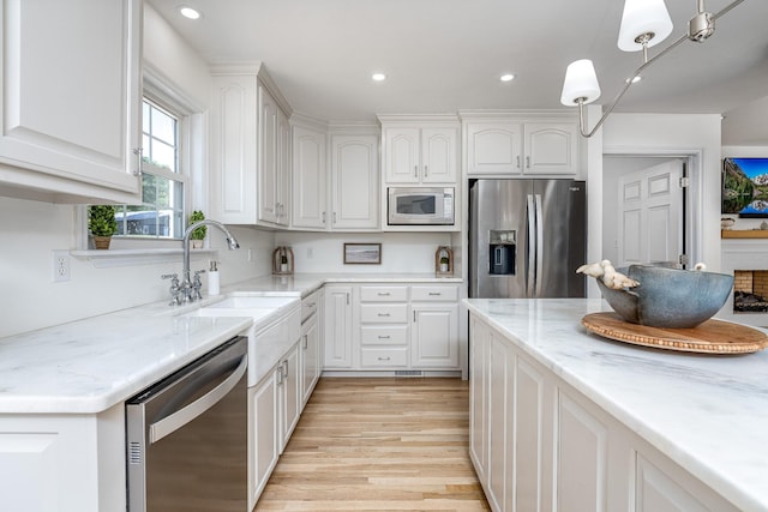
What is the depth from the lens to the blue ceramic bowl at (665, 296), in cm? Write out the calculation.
Opposite edges: (596, 281), (729, 296)
True size parallel to the image plane ≈ 36.9 cm
Apparent size = √((729 − 596)² + (296 − 281)²) = 134 px
Focal length ≈ 360 px
Distance from the camera = focal length × true size ÷ apparent size = 360 × 36.9 ÷ 134 = 99.1 cm
